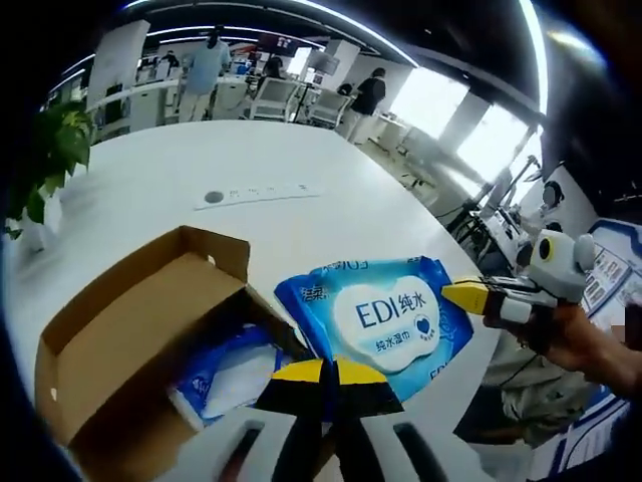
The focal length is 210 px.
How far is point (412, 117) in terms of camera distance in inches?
134.56

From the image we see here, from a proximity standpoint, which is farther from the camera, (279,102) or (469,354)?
(279,102)

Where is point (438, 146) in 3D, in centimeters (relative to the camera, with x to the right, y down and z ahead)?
(207.5, -221.1, 322.1)

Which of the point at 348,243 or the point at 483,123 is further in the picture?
the point at 483,123

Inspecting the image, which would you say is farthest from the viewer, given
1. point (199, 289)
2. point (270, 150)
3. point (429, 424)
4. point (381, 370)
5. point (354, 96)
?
point (354, 96)

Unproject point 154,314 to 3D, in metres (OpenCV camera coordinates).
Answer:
(-0.166, 0.050, 0.144)

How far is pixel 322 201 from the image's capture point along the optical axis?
0.475m

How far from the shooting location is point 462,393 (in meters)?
0.276

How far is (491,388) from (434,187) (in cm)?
220.8

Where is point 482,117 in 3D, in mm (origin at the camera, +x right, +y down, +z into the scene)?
(2822, -2674, 2467)

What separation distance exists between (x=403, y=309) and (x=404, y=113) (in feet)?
15.903

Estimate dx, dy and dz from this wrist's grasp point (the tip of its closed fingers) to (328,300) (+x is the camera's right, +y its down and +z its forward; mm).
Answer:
(1, -26, 6)

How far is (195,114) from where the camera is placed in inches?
63.63

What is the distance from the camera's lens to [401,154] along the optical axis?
3.529 metres

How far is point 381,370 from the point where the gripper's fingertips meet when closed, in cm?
4.0

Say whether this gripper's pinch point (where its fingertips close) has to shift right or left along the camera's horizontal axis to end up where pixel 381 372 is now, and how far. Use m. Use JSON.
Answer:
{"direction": "right", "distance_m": 0.035}

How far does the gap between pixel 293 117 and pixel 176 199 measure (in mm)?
2868

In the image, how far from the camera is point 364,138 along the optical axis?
3.247 m

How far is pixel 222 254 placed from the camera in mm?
201

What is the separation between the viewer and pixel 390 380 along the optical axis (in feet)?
0.392

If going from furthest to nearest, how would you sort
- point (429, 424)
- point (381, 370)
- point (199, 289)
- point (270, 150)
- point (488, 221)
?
point (488, 221)
point (270, 150)
point (429, 424)
point (199, 289)
point (381, 370)

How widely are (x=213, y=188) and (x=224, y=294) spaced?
1.027 ft

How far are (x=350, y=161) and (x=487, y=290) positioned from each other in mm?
706

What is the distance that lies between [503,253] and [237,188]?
0.850 m

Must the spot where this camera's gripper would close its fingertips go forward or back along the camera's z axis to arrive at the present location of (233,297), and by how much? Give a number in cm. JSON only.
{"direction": "forward", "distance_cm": 4.7}

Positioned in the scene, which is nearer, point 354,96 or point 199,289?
point 199,289

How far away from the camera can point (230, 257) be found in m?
0.194
